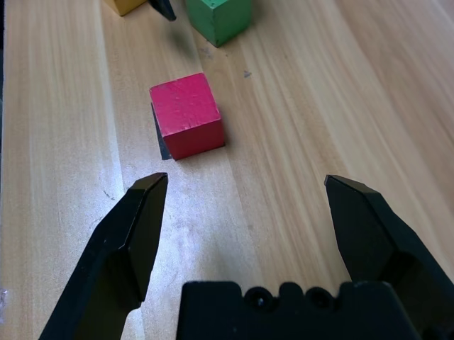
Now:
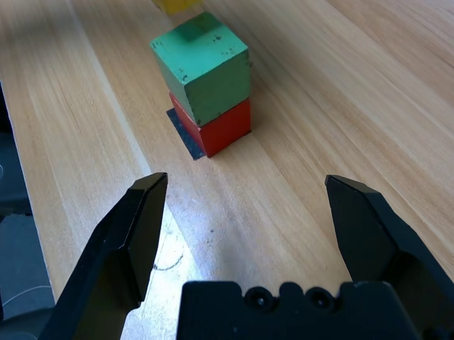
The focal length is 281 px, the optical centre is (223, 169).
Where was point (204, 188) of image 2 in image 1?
hidden
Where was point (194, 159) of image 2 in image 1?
[163, 158]
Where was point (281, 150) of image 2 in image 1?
[247, 172]
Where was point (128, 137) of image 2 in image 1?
[108, 119]
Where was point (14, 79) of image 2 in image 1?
[17, 29]
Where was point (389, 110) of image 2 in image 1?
[365, 159]
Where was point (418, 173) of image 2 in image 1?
hidden
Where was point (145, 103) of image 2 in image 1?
[133, 88]
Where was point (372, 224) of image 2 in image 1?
on the gripper
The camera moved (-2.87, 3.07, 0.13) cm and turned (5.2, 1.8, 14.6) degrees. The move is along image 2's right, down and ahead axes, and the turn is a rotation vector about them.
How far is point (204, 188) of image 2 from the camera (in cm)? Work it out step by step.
Same point in image 1: hidden, so can't triangulate
Depth by eye ≈ 19.6 cm
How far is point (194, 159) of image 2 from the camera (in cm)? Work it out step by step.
Same point in image 1: (163, 158)
Lens distortion: small
With the camera's turn undone = (163, 158) rotated by (-5.2, -1.8, -14.6) degrees = (156, 200)
Disparity in y = 200 - 159 = 41 px
Pixels from centre = 200 - 169 = 31 px
Depth = (focal length × move down - pixels from centre × move ahead) / disparity = (281 × 3.07 - 31 × 0.13) / 41 = (862.67 - 4.03) / 41 = 858.64 / 41 = 20.9 cm
